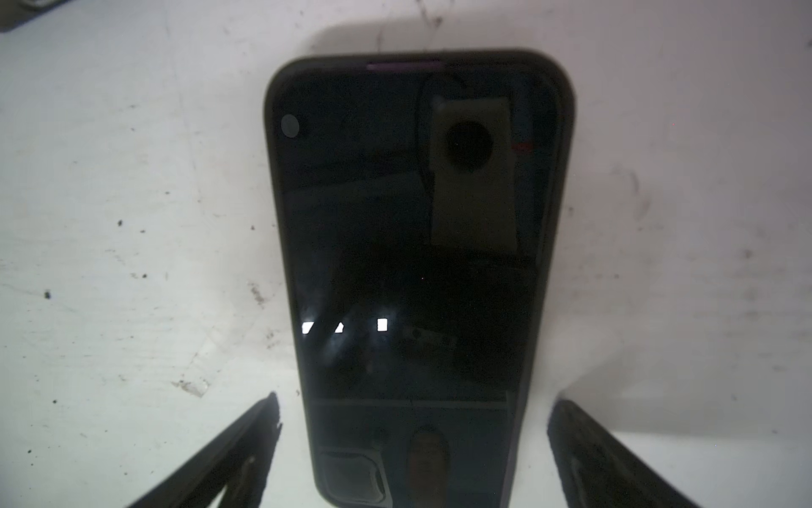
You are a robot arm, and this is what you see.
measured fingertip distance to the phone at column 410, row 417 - 0.004 metres.
